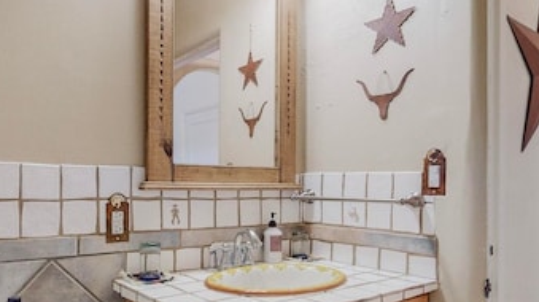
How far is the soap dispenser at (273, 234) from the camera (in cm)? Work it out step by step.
Edge pixels: (272, 212), (272, 262)
Physical span ≈ 18.5 cm
Span in pixels = 262 - 212 = 50 px
Focal length ≈ 430 px
Depth = focal length × physical span / span in pixels = 430 × 18.5 / 50 = 159.1 cm
